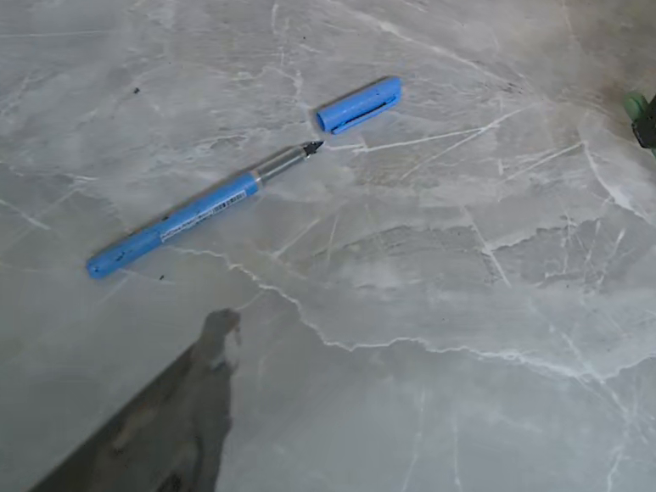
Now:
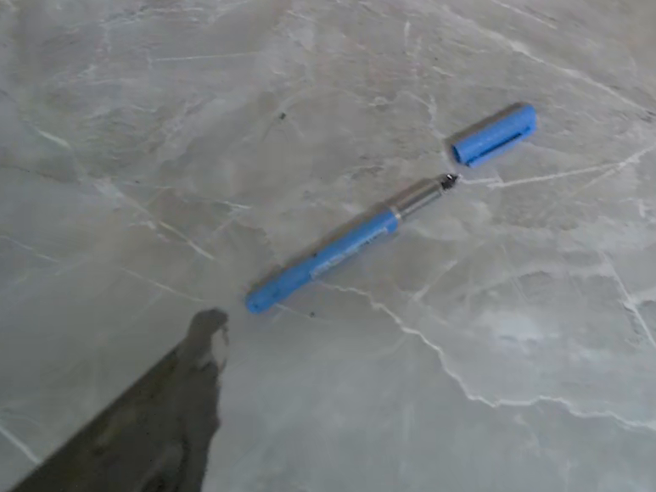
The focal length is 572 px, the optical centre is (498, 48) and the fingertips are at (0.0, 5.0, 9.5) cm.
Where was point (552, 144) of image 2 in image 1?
[416, 112]
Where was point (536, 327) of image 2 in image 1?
[396, 276]
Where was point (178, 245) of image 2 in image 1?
[9, 218]
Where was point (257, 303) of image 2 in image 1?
[99, 269]
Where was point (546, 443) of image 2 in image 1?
[402, 378]
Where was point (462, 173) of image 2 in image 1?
[327, 140]
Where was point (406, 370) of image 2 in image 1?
[261, 323]
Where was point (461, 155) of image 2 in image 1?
[325, 124]
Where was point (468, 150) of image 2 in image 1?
[333, 119]
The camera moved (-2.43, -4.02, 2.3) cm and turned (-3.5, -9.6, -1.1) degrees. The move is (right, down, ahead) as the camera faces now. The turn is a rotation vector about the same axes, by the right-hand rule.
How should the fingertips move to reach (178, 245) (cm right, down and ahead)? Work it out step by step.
Same point in image 1: (9, 218)
Lens distortion: small
Without the rotation = (9, 218) rotated by (3.5, 9.6, 1.1) degrees = (158, 156)
Disparity in y = 156 - 245 = -89 px
Pixels from centre = 156 - 48 = 108 px
Depth = (focal length · move down - pixels from centre · move ahead) / disparity = (572 · (-4.02) - 108 · 2.3) / (-89) = (-2299.44 - 248.4) / (-89) = -2547.84 / (-89) = 28.6 cm
Right of the camera ≈ -16.0 cm
Down from the camera ≈ 9.3 cm
Offset = (right, down, depth) - fingertips = (-16.0, 9.3, 28.6) - (0.0, 5.0, 9.5) = (-16.0, 4.3, 19.1) cm
Between the fingers? no
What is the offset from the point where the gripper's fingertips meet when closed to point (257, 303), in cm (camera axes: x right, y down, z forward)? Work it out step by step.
Same point in image 1: (99, 269)
Lens distortion: small
Without the rotation = (99, 269) rotated by (3.5, 9.6, 1.1) degrees = (230, 206)
Disparity in y = 206 - 303 = -97 px
Pixels from centre = 206 - 48 = 158 px
Depth = (focal length · move down - pixels from centre · move ahead) / disparity = (572 · (-4.02) - 158 · 2.3) / (-97) = (-2299.44 - 363.4) / (-97) = -2662.84 / (-97) = 27.5 cm
Right of the camera ≈ -11.5 cm
Down from the camera ≈ 11.5 cm
Offset = (right, down, depth) - fingertips = (-11.5, 11.5, 27.5) - (0.0, 5.0, 9.5) = (-11.5, 6.5, 18.0) cm
Between the fingers? no
